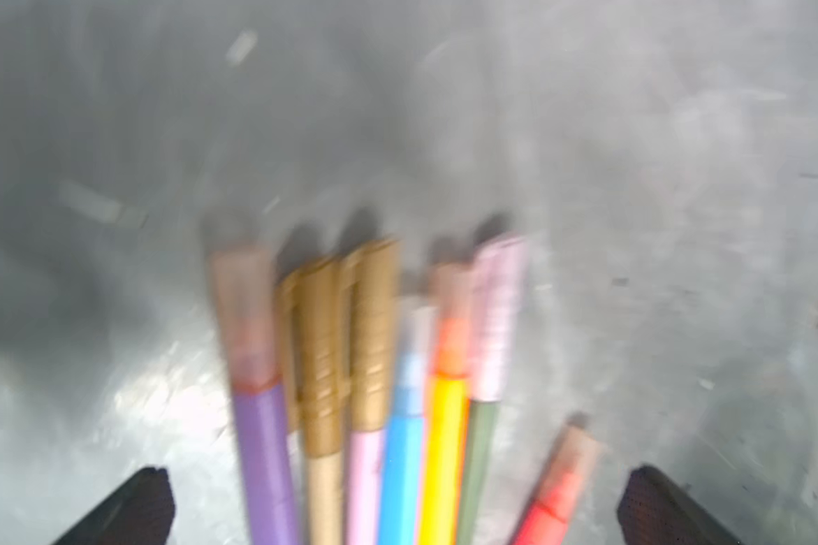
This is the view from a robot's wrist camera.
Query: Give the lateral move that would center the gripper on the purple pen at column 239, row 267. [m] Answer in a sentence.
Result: Compared with the fingertips, the purple pen at column 239, row 267 sits off to the side by 0.044 m left.
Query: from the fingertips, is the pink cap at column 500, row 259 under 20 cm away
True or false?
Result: True
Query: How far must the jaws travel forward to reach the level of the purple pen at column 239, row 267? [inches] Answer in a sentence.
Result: The axial distance from the jaws to the purple pen at column 239, row 267 is 2.1 in.
